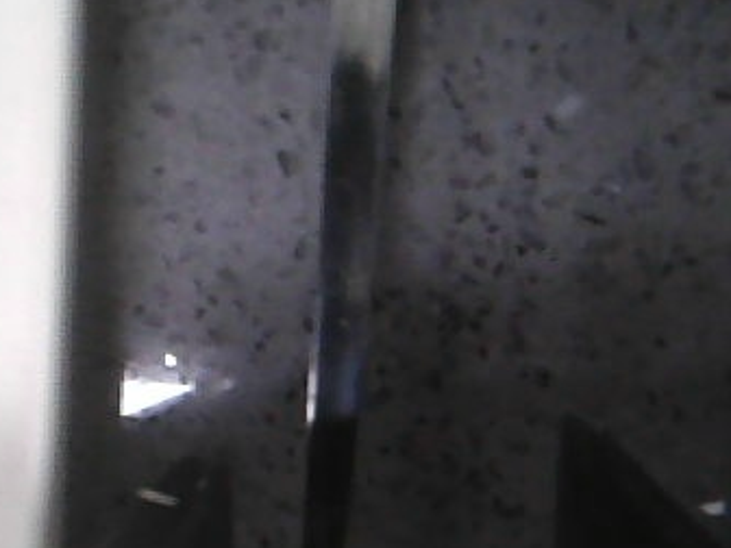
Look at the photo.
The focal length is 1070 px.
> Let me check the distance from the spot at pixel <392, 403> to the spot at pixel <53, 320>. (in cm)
4.4 centimeters
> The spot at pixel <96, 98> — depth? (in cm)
13.7 centimeters
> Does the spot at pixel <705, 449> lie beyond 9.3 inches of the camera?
No
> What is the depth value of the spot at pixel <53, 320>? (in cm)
13.6 centimeters
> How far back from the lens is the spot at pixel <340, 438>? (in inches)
5.5 inches
